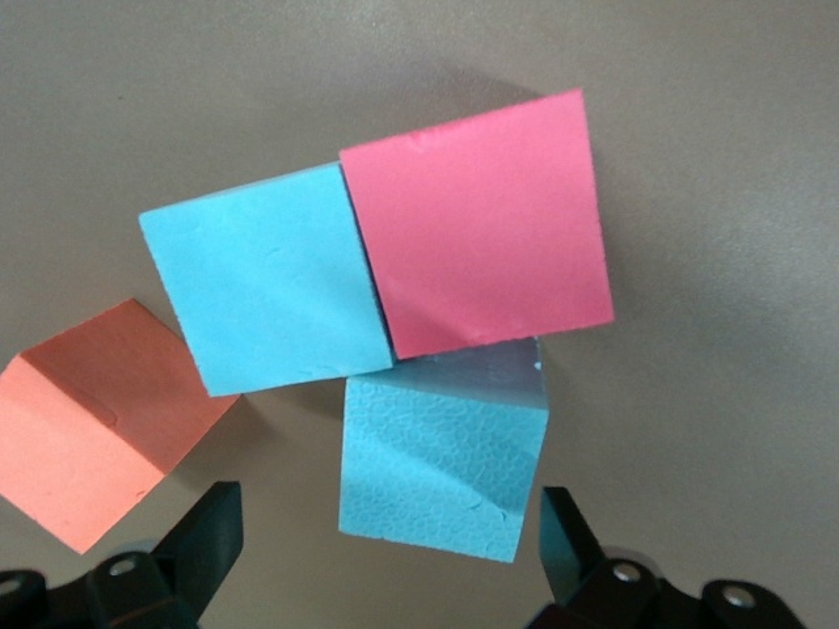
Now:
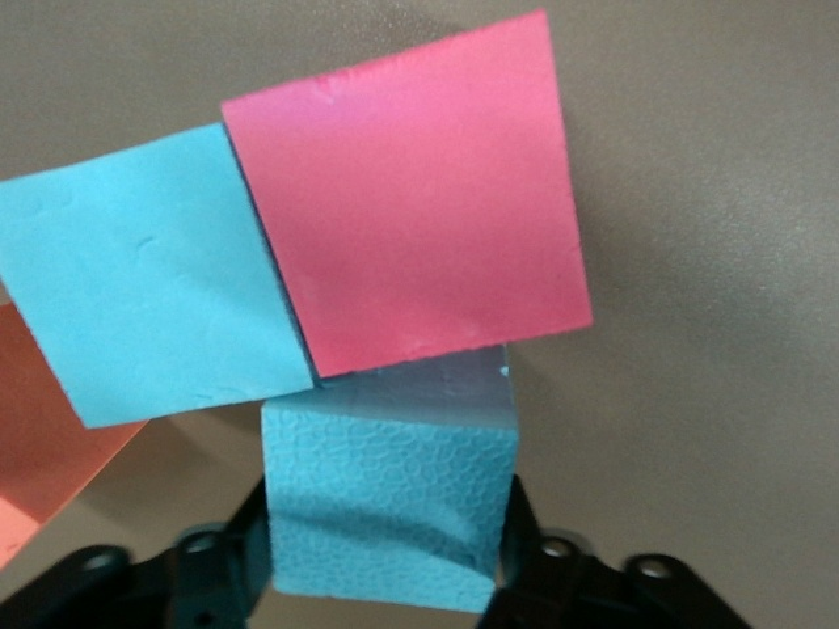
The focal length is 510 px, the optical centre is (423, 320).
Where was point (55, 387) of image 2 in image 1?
[166, 369]
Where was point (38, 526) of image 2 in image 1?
[162, 476]
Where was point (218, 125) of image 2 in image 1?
[336, 166]
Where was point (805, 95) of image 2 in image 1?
[796, 139]
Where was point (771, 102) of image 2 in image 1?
[767, 145]
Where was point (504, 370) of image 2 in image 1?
[537, 365]
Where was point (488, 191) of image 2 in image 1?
[535, 218]
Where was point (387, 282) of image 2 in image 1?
[455, 285]
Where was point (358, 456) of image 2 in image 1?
[425, 423]
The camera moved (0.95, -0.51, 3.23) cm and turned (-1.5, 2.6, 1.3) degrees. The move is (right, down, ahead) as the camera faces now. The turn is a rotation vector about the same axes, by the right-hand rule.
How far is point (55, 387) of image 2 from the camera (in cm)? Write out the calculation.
In image 1: (166, 369)
Lens distortion: small
Corrected for the turn = (166, 369) rotated by (1.5, -2.6, -1.3) degrees = (138, 363)
Shift in x = 138 - 55 = 83 px
Pixels from centre = 138 - 423 = -285 px
Depth = (focal length * move right - pixels from centre * move ahead) / shift = (510 * 0.95 - (-285) * 3.23) / 83 = (484.5 - (-920.55)) / 83 = 1405.05 / 83 = 16.9 cm
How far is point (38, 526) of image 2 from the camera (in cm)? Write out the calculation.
In image 1: (162, 476)
Lens distortion: small
Corrected for the turn = (162, 476) rotated by (1.5, -2.6, -1.3) degrees = (138, 471)
Shift in x = 138 - 38 = 100 px
Pixels from centre = 138 - 423 = -285 px
Depth = (focal length * move right - pixels from centre * move ahead) / shift = (510 * 0.95 - (-285) * 3.23) / 100 = (484.5 - (-920.55)) / 100 = 1405.05 / 100 = 14.1 cm
